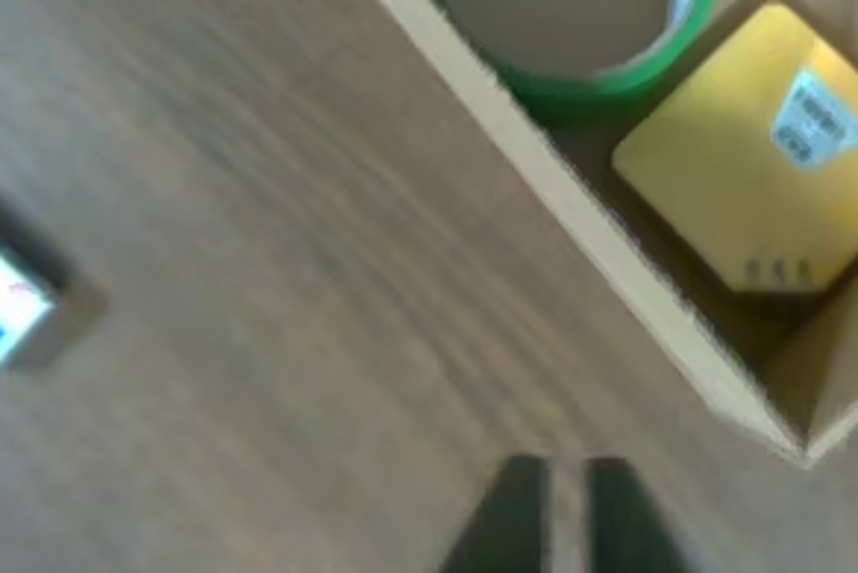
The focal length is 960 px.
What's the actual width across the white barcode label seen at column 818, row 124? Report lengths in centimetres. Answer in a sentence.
Side to side, the width of the white barcode label seen at column 818, row 124 is about 2.5 centimetres.

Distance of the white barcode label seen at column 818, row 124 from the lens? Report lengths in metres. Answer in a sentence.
The z-distance from the camera to the white barcode label seen at column 818, row 124 is 0.310 metres.

